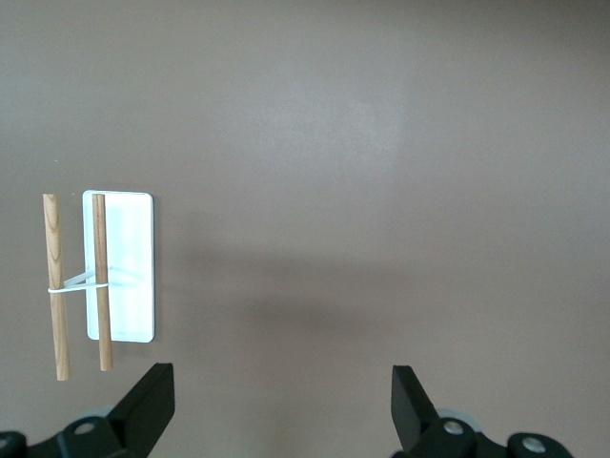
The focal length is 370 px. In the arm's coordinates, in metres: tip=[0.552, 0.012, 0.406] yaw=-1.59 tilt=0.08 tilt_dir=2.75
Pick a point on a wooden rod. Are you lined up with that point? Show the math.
Wooden rod: pixel (50, 199)
Where the gripper would land: (308, 231)
Error right in the picture ≈ -0.279 m
Error up in the picture ≈ 0.066 m
Picture right, in the arm's axes = (cos(yaw), sin(yaw)) = (cos(-1.59), sin(-1.59)) = (-0.019, -1.000)
Picture up, in the arm's axes = (-sin(yaw), cos(yaw)) = (1.000, -0.019)
Move = error right × picture right + error up × picture up = -0.279 × (-0.019, -1.000) + 0.066 × (1.000, -0.019) = (0.071, 0.278) m
Goal = tip + move = (0.552, 0.012) + (0.071, 0.278) = (0.623, 0.290) m
Length of the move = √(0.071² + 0.278²) = 0.287 m
Lined up (within 0.02 m)? 0.287 ≥ 0.02, so no
